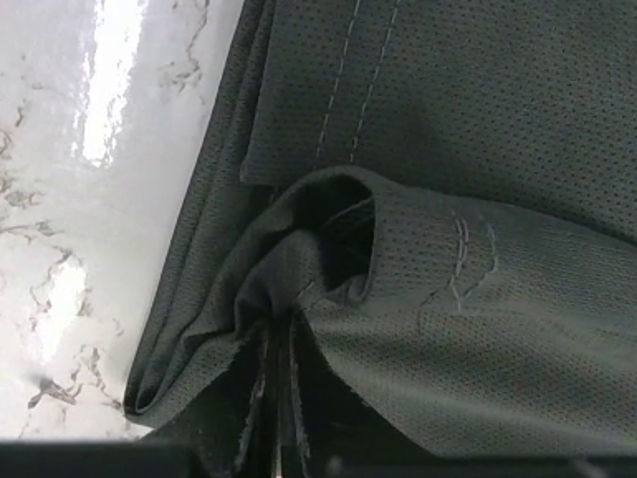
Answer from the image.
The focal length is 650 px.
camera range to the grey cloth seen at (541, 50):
117 mm
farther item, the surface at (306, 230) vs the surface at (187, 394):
the surface at (187, 394)
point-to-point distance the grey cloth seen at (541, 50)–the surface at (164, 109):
69 mm
